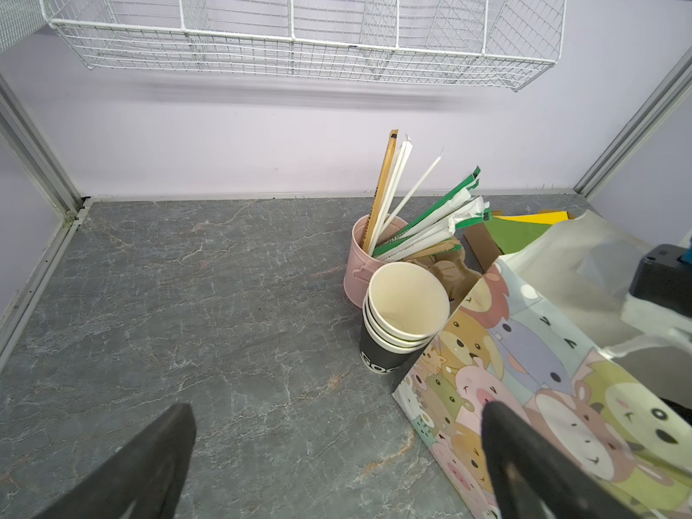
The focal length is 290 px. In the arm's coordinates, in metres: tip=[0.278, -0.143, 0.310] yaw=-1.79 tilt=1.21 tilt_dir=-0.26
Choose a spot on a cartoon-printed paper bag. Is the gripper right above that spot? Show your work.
Cartoon-printed paper bag: pixel (509, 352)
Spot straight below the gripper: (299, 507)
Offset right in the image ≈ 0.131 m
Offset up in the image ≈ 0.062 m
Image right, in the arm's axes = (cos(yaw), sin(yaw)) = (cos(-1.79), sin(-1.79)) = (-0.217, -0.976)
Image up, in the arm's axes = (-sin(yaw), cos(yaw)) = (0.976, -0.217)
Move = offset right * image right + offset up * image up = 0.131 * (-0.217, -0.976) + 0.062 * (0.976, -0.217) = (0.032, -0.141) m
New position = tip + move = (0.278, -0.143) + (0.032, -0.141) = (0.310, -0.284) m
Length of the move = sqrt(0.032^2 + (-0.141)^2) = 0.145 m
Lined up (within 0.02 m)? 0.145 >= 0.02, so no
